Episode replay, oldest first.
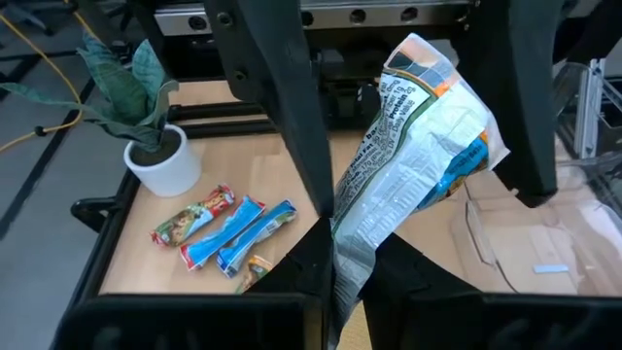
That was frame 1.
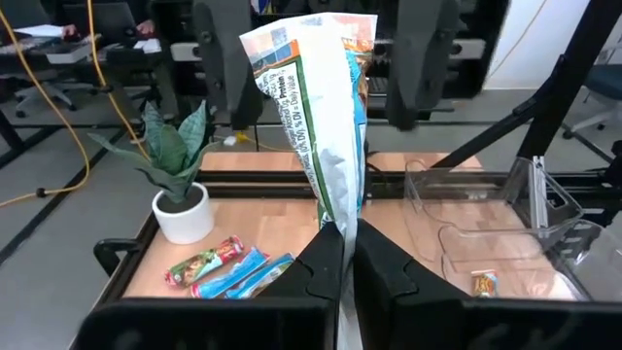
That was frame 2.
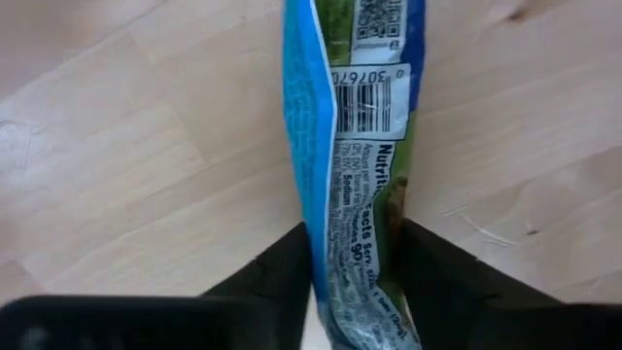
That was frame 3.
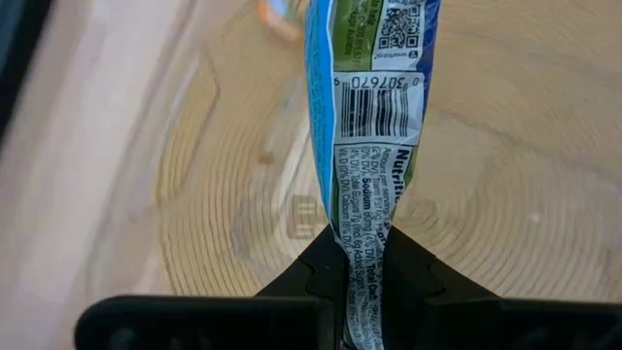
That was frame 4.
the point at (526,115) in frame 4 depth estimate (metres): 0.203
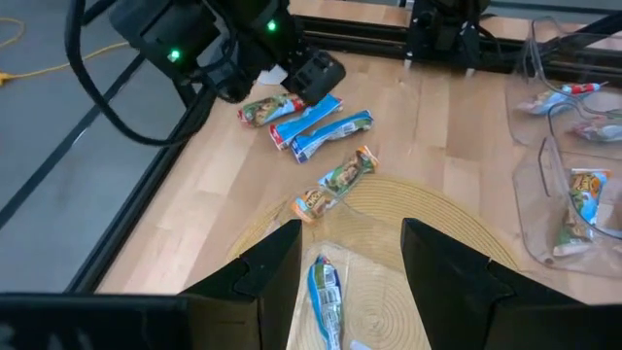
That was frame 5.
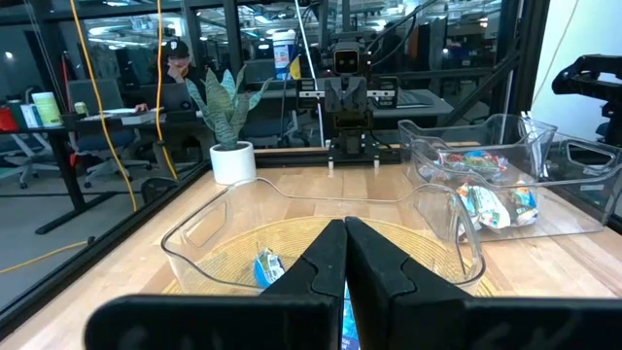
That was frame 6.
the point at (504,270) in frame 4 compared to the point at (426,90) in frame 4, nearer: point at (426,90) in frame 4
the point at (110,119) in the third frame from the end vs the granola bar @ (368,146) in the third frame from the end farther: point at (110,119) in the third frame from the end
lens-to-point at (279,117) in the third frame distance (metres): 0.101
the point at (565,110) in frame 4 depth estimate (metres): 0.200
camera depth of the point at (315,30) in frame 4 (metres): 0.086
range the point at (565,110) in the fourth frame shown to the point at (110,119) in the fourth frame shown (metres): 0.317
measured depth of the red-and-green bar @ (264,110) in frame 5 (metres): 0.494
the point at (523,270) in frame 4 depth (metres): 0.201
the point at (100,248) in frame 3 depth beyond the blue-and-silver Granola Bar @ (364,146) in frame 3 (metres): 0.037
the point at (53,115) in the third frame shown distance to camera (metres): 0.102
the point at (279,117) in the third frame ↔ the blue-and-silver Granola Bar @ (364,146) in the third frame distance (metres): 0.034
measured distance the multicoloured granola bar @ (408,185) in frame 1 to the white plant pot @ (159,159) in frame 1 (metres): 0.474
